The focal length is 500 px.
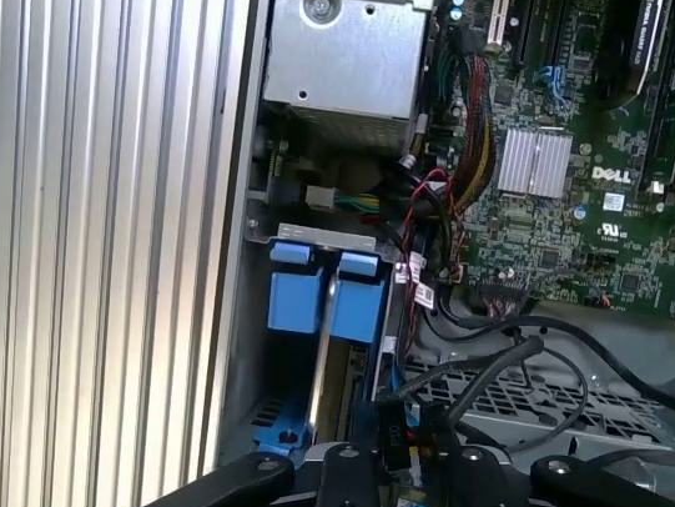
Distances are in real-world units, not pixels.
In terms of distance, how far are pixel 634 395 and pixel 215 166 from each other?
0.357m

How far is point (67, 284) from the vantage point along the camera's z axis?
0.403 m

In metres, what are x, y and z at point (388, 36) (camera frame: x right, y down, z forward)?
(0.021, -0.089, 0.204)

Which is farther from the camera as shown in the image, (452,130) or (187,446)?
(187,446)

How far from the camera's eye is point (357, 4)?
20.4cm

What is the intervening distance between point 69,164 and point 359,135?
25.9cm

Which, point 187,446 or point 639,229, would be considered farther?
point 187,446

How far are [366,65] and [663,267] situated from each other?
10.46 inches

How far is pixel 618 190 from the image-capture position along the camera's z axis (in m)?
0.332

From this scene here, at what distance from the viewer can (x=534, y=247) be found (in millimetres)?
341

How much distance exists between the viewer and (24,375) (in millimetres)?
414

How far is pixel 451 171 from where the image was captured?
1.124 ft

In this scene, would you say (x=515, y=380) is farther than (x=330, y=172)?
Yes

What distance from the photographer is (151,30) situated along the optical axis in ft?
1.261

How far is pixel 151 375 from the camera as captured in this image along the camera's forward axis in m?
0.404

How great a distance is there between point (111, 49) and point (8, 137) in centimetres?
11.0

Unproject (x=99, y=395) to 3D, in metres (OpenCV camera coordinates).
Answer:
(-0.197, 0.118, 0.411)

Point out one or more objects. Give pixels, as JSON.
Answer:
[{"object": "loose black wires", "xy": [497, 364]}]
